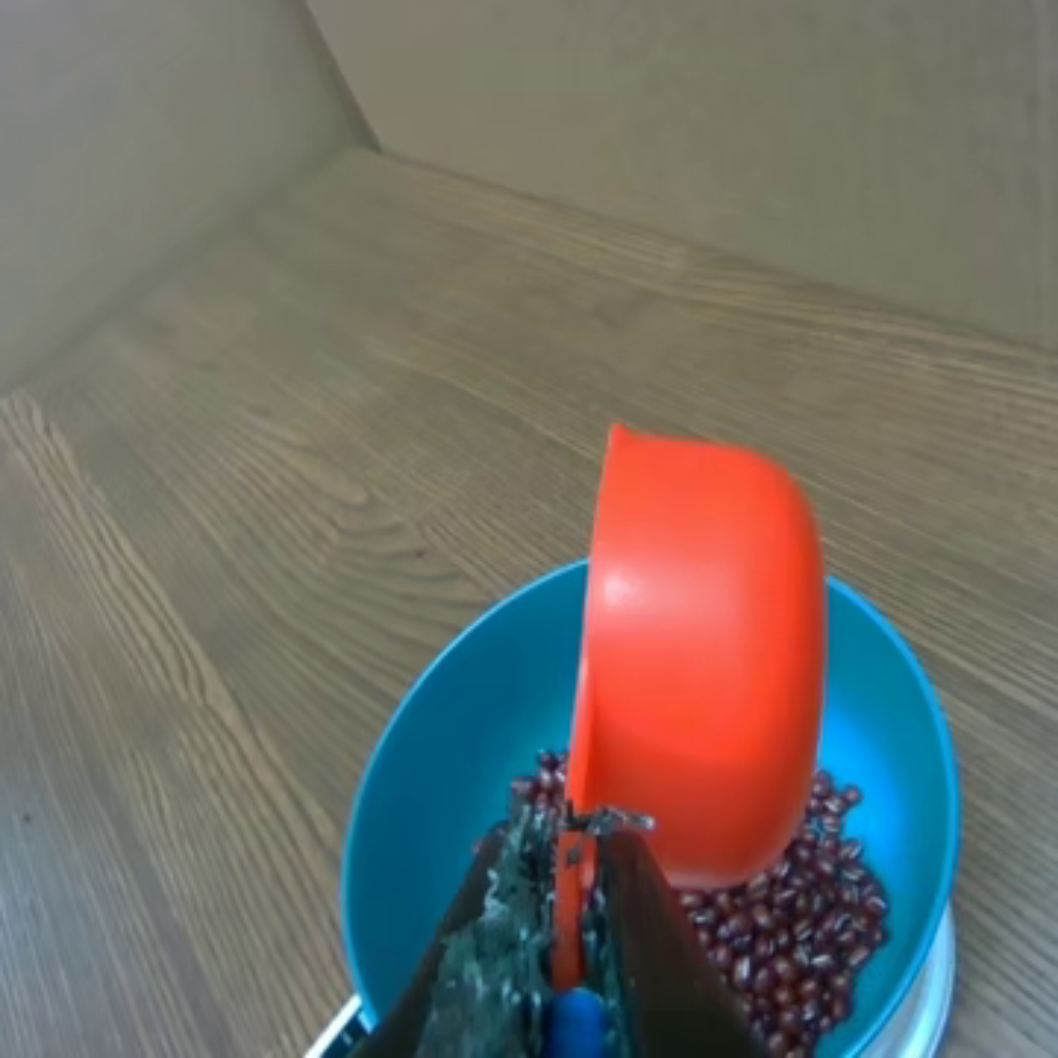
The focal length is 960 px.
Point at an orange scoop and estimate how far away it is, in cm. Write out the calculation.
Pixel: (706, 598)
Edge pixels: (583, 650), (820, 674)
Apparent size = sqrt((820 - 583)^2 + (674 - 650)^2) = 238 px
Actual size ≈ 2.8 cm
Depth = focal length * actual size / apparent size = 960 * 2.8 / 238 = 11.3 cm
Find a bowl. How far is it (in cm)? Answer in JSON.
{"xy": [486, 715], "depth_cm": 31.6}
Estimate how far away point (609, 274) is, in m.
0.616
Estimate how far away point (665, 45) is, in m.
0.494
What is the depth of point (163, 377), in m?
0.742
